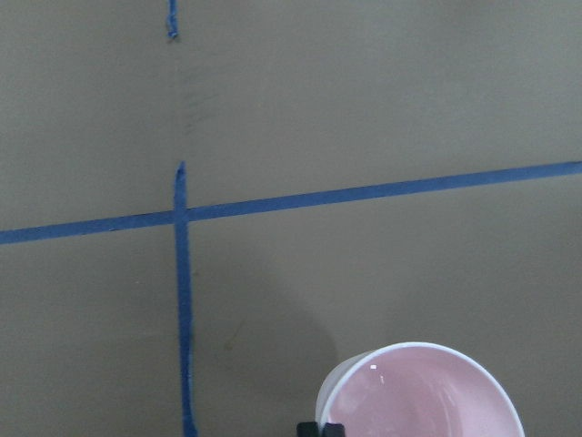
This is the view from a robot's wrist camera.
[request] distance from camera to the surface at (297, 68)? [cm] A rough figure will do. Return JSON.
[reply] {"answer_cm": 34}
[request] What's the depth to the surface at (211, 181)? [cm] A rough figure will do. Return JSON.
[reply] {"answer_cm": 32}
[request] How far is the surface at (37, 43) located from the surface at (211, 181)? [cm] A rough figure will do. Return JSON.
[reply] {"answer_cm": 19}
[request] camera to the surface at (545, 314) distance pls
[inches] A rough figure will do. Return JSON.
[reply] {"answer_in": 12}
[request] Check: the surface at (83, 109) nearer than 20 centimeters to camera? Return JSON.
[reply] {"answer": false}
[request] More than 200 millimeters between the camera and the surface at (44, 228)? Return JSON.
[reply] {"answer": true}
